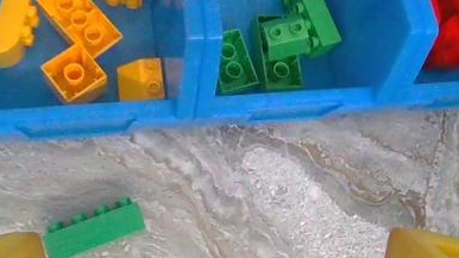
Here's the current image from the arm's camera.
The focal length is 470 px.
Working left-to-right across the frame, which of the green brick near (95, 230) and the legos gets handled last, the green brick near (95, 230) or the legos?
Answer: the legos
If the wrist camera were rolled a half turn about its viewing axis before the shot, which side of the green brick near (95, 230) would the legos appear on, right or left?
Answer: left
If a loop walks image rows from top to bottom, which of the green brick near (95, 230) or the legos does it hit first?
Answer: the legos
